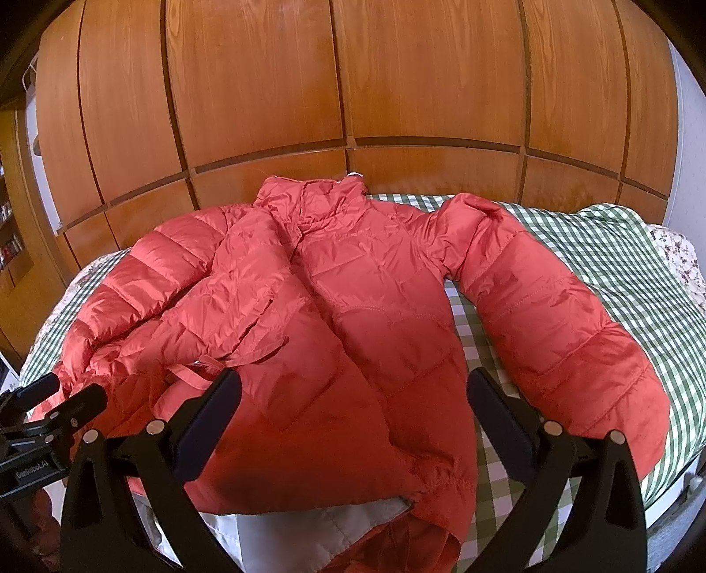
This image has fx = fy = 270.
[request] Measure the straight-line distance from pixel (527, 139) to pixel (517, 96). In meters, please. Roughly is fine.
[reply] 0.11 metres
[request] Please report the distance between the lens and pixel (182, 161). In meters, please. Roughly is fine.
[reply] 0.48 metres
[request] depth of pixel (550, 231)
In meters, please. Roughly is fine.
[reply] 0.42 metres
[request] Is pixel (517, 96) nearer the camera than pixel (429, 228), or is it the reverse?
[reply] pixel (429, 228)
[request] Which object lies further away from the lens, pixel (247, 507) or pixel (498, 162)?
[reply] pixel (498, 162)
[request] camera to pixel (527, 139) distance pls
In meters, please. Roughly is fine.
[reply] 0.44 metres
[request] Distance between pixel (550, 231) and pixel (429, 228) please
In meters, please. Roughly is fine.
[reply] 0.32 metres
